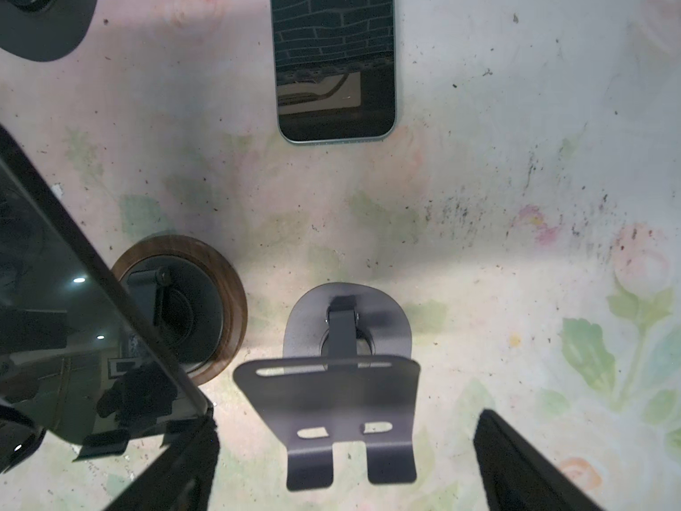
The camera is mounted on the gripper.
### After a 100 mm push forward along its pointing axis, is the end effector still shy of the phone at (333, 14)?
yes

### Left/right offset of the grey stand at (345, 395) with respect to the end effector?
2 mm right

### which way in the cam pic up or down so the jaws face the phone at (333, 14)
up

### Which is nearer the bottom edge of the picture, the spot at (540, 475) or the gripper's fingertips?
the spot at (540, 475)

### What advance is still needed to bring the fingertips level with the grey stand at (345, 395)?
around 6 mm

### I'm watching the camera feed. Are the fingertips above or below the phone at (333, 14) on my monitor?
below

